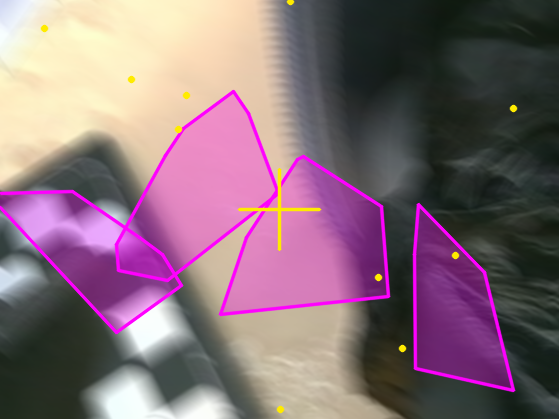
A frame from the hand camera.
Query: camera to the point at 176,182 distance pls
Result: 50.8 cm, roughly.
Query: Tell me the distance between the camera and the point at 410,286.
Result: It's roughly 13.4 cm from the lens.
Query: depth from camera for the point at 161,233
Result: About 50.0 cm.
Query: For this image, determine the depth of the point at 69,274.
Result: 12.7 cm from the camera.
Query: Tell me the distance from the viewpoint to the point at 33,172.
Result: Looks like 52.8 cm.
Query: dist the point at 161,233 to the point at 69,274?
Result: That's roughly 37.6 cm.
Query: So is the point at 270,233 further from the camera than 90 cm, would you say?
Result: no
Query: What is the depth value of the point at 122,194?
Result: I'd estimate 49.1 cm.
